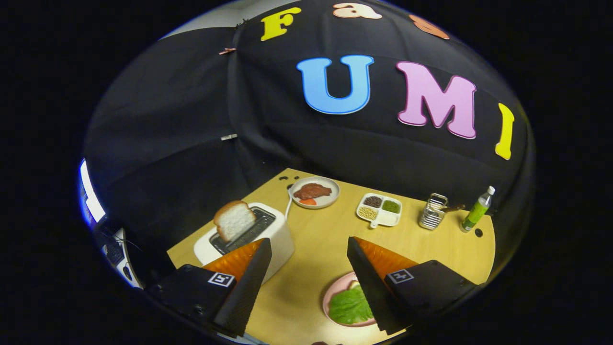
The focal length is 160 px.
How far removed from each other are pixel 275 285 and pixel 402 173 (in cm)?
68.7

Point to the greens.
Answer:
[349,306]

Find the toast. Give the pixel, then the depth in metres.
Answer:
(234, 220), 0.283 metres

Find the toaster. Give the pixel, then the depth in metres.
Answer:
(268, 230), 0.301 metres

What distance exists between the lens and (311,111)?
67.4cm

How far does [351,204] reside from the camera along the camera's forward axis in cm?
61.0

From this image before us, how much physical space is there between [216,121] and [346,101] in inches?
29.03

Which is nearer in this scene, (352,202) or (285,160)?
(352,202)

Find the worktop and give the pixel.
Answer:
[316,239]

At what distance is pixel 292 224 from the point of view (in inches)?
20.72

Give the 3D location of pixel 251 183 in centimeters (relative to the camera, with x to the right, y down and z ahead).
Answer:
(-42.2, 4.0, 105.6)

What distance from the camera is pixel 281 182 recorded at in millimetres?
808

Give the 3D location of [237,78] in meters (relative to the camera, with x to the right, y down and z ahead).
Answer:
(-0.453, -0.711, 0.694)

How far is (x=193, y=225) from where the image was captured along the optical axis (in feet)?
2.436

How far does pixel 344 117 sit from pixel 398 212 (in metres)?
0.495

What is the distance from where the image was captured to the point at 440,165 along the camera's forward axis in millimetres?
506

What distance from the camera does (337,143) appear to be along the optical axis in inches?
27.88

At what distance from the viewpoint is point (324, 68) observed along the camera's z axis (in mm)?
515

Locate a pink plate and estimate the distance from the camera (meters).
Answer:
[335, 289], 0.273 meters

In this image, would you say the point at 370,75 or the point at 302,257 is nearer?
the point at 302,257

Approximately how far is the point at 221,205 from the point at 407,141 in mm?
1129

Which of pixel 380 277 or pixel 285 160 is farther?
pixel 285 160
